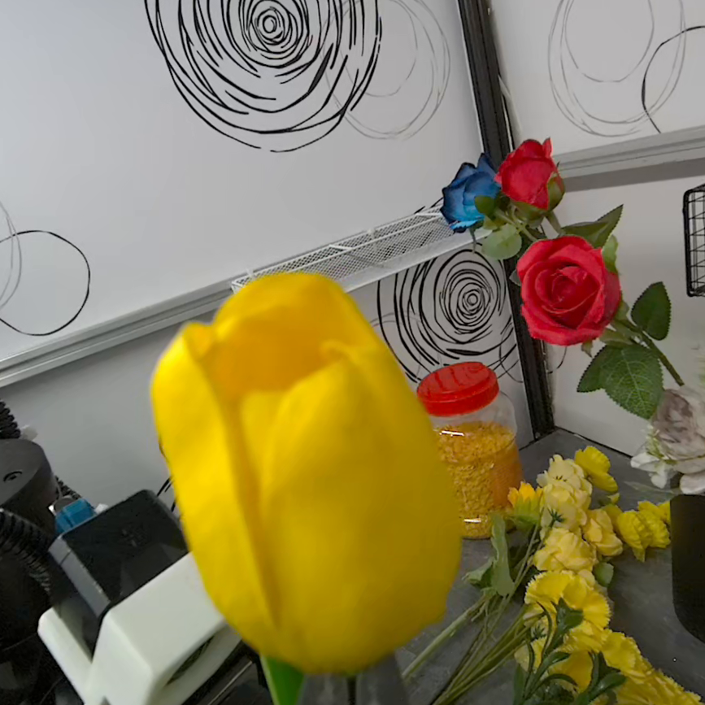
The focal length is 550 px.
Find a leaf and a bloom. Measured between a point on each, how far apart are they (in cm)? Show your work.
Leaf: at (652, 306), depth ≈ 38.8 cm
Bloom: at (571, 293), depth ≈ 30.7 cm
Difference in the image plane ≈ 9.1 cm
Depth difference = 38.8 − 30.7 = 8.1 cm
Total distance = √(difference in the image plane² + depth difference²) = √(9.1² + 8.1²) = 12.2 cm
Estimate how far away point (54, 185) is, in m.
0.65
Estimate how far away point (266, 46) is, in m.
0.72
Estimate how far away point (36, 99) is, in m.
0.63
